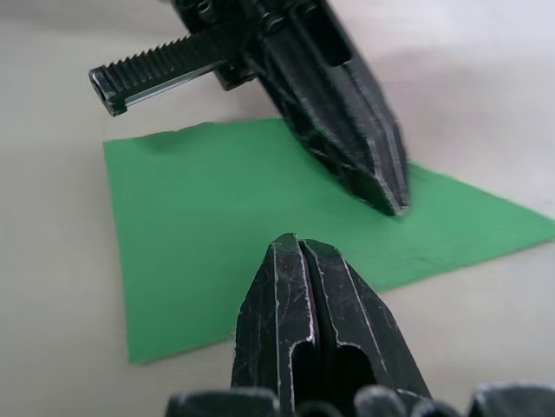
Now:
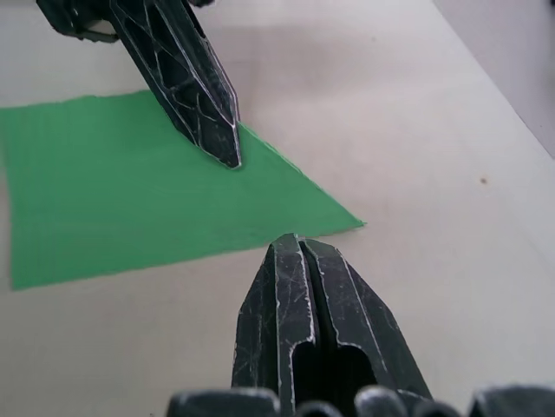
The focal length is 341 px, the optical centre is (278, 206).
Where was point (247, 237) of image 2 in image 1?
hidden
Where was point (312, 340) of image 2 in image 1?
on the gripper
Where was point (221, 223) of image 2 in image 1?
hidden
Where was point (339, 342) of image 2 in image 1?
on the gripper
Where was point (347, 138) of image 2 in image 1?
[540, 199]
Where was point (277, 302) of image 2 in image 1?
on the gripper
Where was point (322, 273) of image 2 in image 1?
on the gripper
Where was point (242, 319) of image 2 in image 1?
on the gripper
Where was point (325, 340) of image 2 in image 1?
on the gripper
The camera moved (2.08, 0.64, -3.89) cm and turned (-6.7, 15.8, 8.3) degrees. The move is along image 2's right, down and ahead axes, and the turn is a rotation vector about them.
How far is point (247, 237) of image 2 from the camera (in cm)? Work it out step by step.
Same point in image 1: hidden, so can't triangulate
Depth by eye ≈ 13.7 cm
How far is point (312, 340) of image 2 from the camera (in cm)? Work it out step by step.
Same point in image 1: it moves with the camera, so can't triangulate
Depth by eye ≈ 5.8 cm
